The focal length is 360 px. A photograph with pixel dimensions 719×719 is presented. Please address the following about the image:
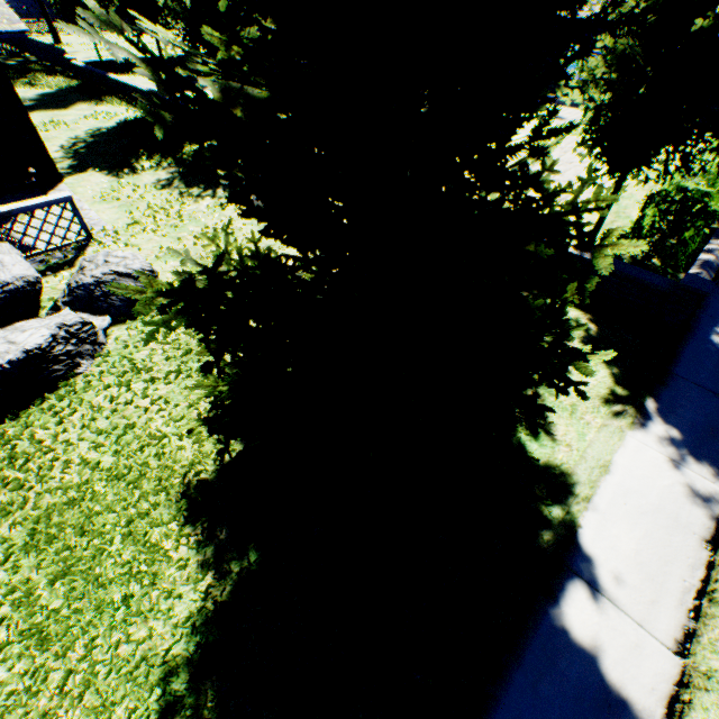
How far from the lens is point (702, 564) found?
384 centimetres

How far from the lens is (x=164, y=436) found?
4.84m

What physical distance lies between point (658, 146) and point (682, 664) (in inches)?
285

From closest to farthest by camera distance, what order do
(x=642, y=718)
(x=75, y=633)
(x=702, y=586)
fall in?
(x=642, y=718) → (x=75, y=633) → (x=702, y=586)

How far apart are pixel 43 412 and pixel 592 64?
9.60m

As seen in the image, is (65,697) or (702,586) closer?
(65,697)

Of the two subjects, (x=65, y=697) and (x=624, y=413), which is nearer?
(x=65, y=697)

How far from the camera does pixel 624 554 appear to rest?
12.8ft

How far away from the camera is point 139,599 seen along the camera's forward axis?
3576 millimetres

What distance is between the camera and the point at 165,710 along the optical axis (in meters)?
3.05

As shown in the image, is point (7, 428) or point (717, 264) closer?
point (7, 428)

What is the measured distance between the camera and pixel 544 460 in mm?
4770

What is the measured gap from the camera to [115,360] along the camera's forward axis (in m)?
5.75

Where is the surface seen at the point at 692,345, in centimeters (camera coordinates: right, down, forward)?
(582, -25, 628)

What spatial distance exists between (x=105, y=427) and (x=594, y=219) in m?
12.2

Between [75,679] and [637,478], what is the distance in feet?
20.6

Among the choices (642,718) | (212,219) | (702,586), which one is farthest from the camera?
(212,219)

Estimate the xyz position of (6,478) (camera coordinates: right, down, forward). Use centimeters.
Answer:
(-433, 145, 441)

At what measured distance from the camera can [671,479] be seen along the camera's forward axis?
452 cm

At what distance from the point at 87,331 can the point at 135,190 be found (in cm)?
692

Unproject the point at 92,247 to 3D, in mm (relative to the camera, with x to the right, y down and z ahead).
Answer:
(-6158, -2580, 8297)

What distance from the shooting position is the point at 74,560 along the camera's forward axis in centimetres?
376

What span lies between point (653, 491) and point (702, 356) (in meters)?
3.24
